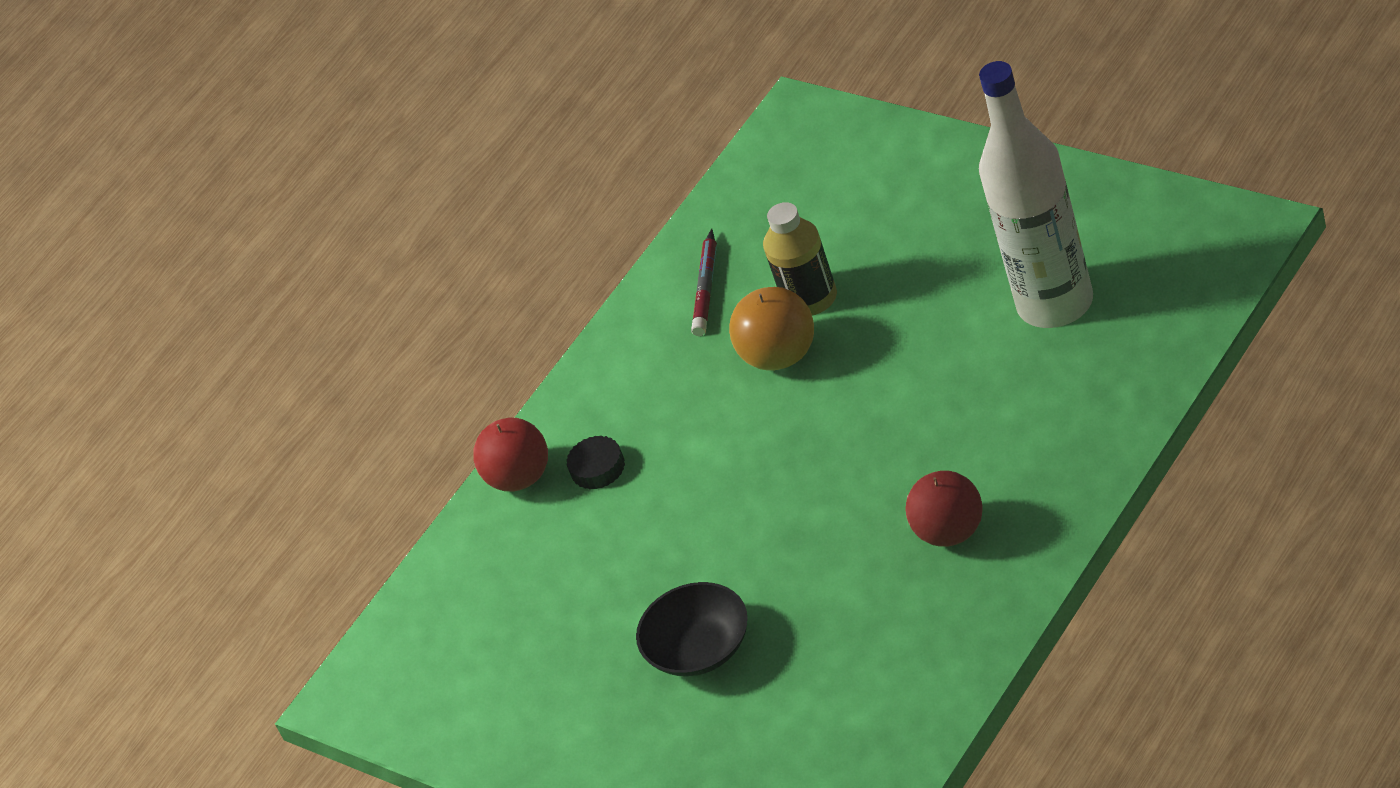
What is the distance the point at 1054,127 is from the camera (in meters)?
4.729

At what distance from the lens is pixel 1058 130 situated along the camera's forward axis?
185.96 inches

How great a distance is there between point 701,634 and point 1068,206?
53.1cm

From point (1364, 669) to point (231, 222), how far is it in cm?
186.2

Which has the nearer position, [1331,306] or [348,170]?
[1331,306]

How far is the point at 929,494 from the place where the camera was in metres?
3.170

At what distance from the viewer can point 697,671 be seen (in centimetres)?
314.4

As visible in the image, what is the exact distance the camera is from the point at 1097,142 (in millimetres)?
4688

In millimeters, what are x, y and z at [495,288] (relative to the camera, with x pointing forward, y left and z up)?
(4795, 281, 145)

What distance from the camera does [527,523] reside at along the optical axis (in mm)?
3362

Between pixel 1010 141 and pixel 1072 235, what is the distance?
138 millimetres

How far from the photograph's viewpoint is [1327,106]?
15.168ft

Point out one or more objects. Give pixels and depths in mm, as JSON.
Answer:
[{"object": "bowl", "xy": [692, 629], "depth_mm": 3212}, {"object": "bottle", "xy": [798, 258], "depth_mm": 3399}]

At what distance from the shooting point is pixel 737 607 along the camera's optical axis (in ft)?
10.473

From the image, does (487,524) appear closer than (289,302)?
Yes

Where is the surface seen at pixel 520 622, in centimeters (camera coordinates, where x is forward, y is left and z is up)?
(327.8, 16.9, -21.5)

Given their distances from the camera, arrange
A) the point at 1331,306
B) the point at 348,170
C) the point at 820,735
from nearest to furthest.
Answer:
the point at 820,735 → the point at 1331,306 → the point at 348,170

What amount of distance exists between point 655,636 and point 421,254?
69.38 inches
